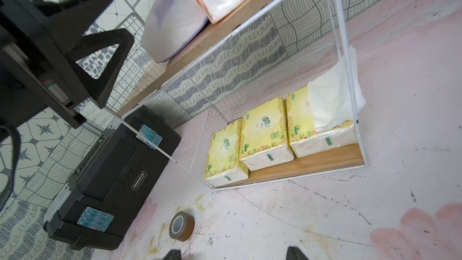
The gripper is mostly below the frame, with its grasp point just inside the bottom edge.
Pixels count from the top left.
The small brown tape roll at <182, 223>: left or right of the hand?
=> left
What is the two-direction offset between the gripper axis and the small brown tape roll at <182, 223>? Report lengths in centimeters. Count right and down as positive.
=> [-11.2, 22.5]
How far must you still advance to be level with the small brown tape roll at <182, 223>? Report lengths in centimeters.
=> 23.8
